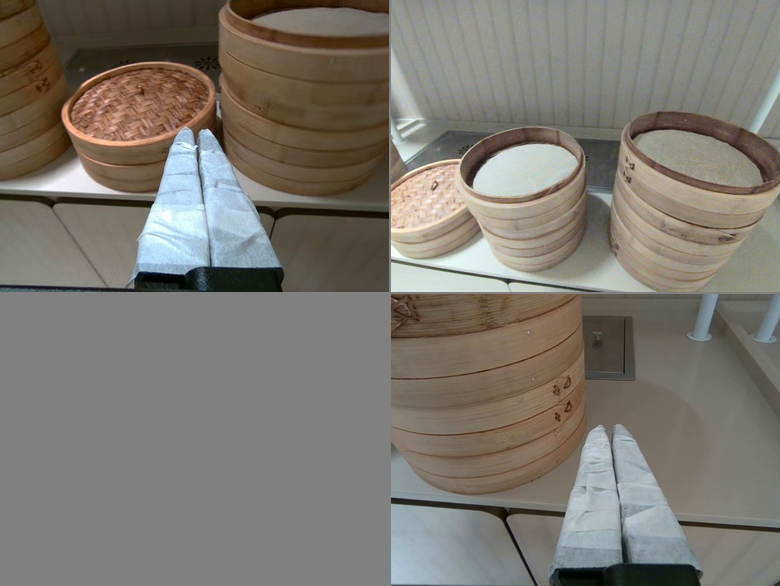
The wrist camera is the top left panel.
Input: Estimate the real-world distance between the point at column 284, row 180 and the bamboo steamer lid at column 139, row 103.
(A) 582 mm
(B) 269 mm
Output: (B)
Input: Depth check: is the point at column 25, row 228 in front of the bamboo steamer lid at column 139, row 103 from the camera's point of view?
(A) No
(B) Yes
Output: (A)
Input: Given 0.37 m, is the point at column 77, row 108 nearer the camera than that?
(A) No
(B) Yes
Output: (A)
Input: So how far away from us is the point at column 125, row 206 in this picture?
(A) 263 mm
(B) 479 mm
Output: (B)
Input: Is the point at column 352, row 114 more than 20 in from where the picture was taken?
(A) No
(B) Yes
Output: (A)
